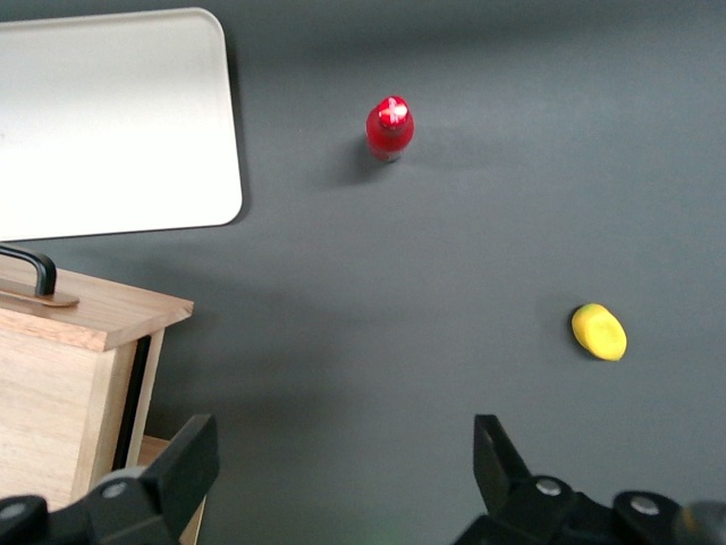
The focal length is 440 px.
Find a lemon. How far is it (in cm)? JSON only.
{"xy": [599, 330], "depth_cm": 57.6}
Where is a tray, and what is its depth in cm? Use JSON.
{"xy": [115, 125], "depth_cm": 57.6}
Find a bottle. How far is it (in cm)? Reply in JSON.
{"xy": [389, 128], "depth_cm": 41.6}
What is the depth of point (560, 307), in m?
0.615
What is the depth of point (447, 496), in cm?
65.0
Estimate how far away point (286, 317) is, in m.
0.613
